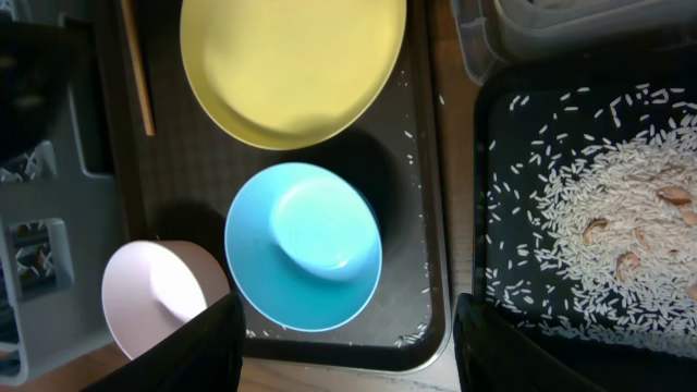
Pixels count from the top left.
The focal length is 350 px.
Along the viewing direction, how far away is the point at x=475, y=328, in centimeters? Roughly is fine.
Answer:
Maybe 8 cm.
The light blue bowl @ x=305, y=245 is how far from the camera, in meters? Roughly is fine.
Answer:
0.29 m or so.
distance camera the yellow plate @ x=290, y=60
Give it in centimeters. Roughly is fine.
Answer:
Looks like 28 cm.
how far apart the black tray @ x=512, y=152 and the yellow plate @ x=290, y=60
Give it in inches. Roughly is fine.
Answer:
Straight line: 7 in.
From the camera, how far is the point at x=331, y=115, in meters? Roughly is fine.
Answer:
About 0.27 m.
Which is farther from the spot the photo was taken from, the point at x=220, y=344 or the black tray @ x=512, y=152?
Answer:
My answer is the black tray @ x=512, y=152.
